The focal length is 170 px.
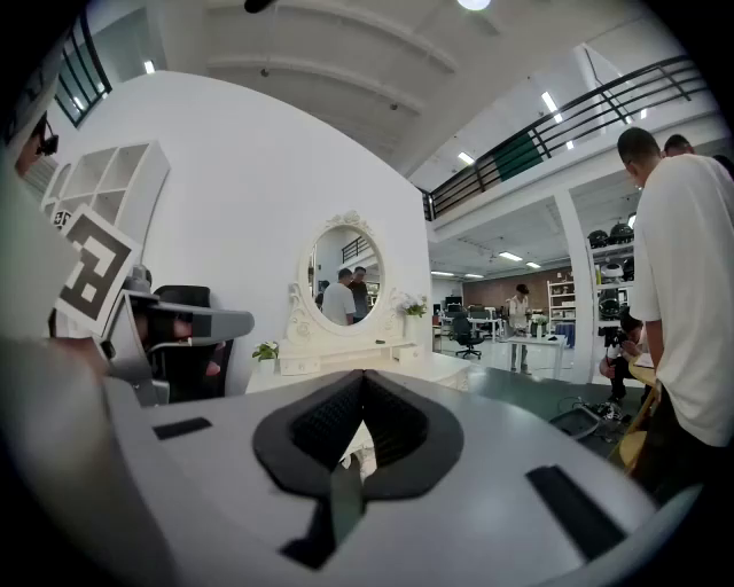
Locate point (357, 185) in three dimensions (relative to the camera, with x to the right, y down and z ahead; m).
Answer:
(-0.075, -0.692, 1.055)

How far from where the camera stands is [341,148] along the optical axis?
3.418 ft

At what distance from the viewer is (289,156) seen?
84.3cm

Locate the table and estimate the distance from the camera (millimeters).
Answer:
(343, 360), 844 millimeters

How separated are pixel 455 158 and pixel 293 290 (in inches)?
216.79

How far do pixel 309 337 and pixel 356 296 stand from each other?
13.88 inches

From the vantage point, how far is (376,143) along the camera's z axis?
3.763 meters

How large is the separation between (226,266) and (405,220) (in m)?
1.170

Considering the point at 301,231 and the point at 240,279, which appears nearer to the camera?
the point at 240,279

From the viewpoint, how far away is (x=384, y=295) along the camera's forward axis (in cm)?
104.2

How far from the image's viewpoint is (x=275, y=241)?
2.576 ft

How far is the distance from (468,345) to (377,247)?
4.180 meters

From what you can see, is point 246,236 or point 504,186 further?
point 504,186

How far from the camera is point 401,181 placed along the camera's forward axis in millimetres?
1293

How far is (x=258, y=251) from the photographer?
2.451ft

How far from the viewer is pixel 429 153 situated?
11.680ft

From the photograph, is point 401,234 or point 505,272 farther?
point 505,272

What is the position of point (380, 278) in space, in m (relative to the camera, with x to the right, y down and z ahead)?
(0.074, -0.065, 1.083)
